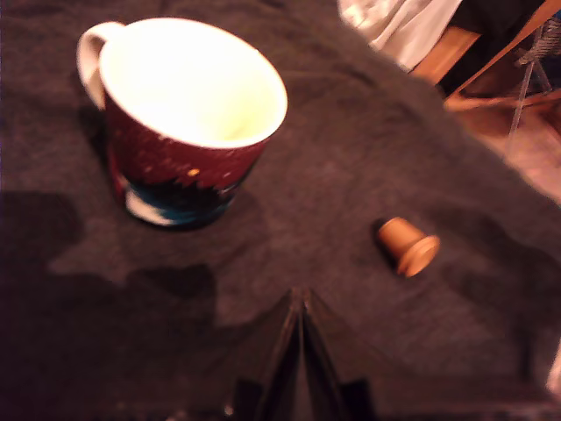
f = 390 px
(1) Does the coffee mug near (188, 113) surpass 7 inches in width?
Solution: No
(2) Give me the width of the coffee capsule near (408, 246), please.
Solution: 1.5 inches
